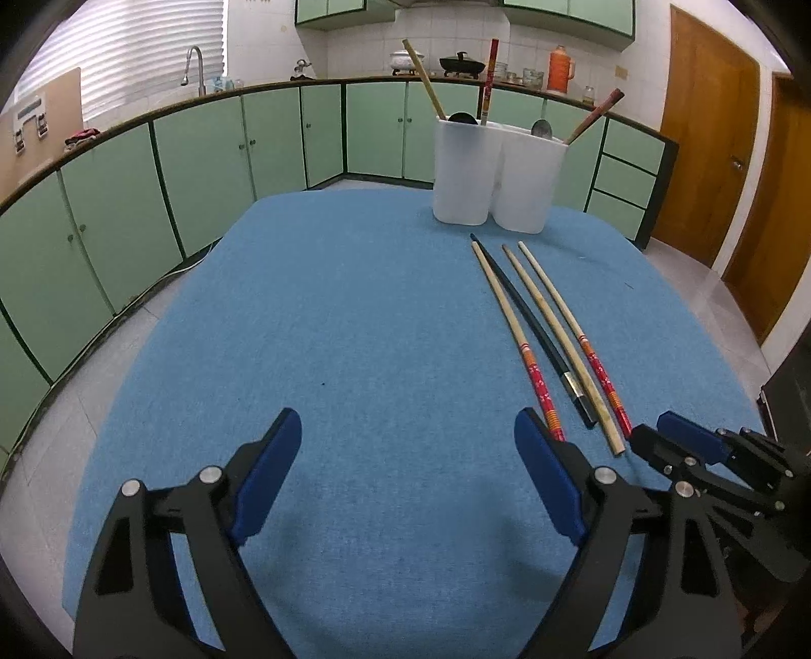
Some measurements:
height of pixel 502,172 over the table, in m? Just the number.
0.071

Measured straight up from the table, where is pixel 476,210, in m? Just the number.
0.021

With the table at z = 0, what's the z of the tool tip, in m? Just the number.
0.034

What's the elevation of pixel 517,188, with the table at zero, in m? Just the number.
0.056

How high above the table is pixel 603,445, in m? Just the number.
0.000

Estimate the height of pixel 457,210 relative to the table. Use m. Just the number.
0.020

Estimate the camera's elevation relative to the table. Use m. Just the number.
0.150

